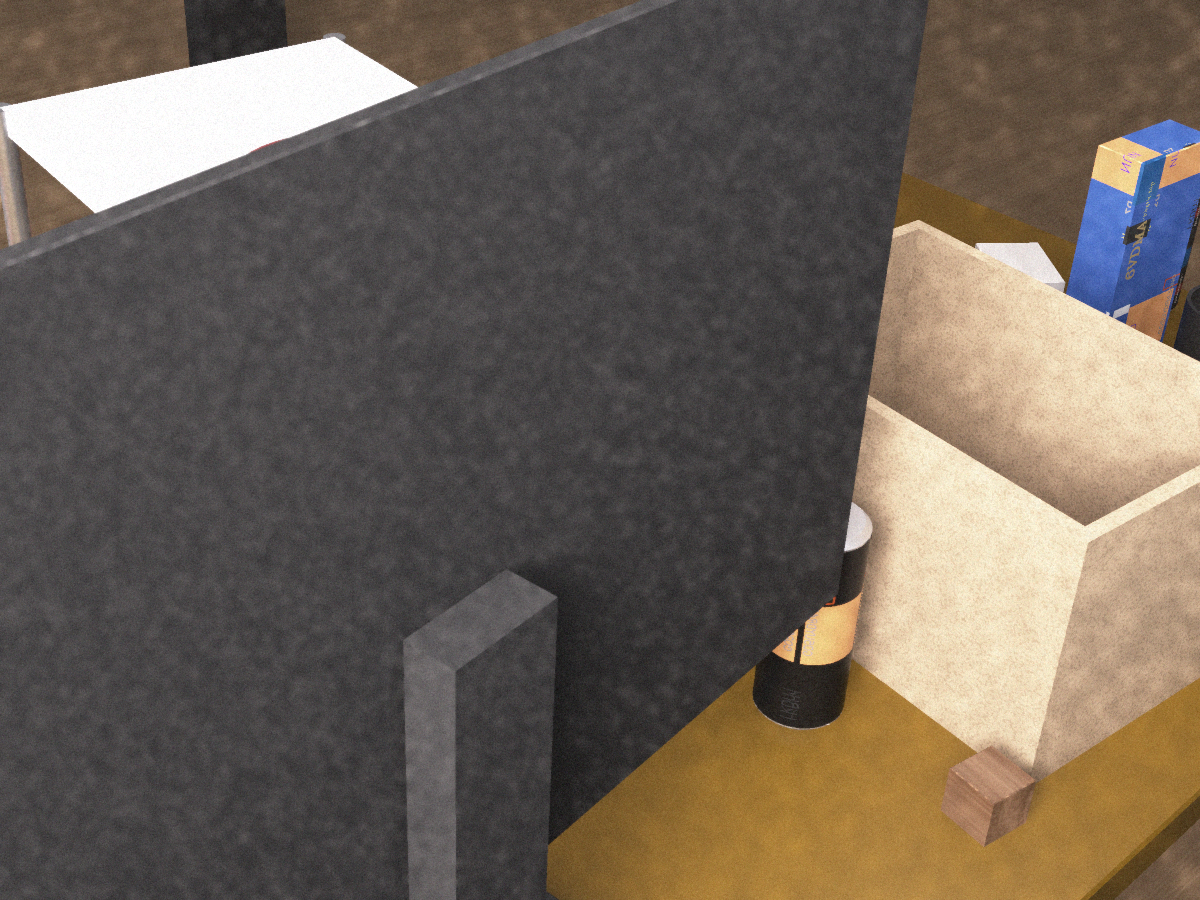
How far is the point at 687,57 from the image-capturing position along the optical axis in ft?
2.021

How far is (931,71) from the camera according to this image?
13.415ft

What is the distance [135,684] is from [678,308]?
267mm

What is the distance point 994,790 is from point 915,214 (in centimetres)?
76.3

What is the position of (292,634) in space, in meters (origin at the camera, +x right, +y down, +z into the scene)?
(-0.099, 0.060, 0.562)

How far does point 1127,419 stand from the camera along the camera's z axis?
1066mm

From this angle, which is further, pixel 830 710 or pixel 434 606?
pixel 830 710

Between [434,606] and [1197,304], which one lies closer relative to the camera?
[434,606]

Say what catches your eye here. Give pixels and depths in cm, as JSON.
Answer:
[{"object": "box", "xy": [1138, 225], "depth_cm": 125.2}]

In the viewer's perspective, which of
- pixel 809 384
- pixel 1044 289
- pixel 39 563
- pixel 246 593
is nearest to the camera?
pixel 39 563

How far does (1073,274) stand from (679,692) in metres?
0.628

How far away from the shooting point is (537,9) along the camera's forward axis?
432.0 cm

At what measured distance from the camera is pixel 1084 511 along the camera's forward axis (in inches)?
44.02

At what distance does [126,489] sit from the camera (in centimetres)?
47.8

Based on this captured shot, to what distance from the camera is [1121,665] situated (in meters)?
0.964

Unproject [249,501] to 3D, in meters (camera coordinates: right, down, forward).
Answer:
(-0.105, 0.015, 0.521)

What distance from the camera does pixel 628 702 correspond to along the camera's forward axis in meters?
0.776

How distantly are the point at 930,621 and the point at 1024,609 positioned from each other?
0.074m
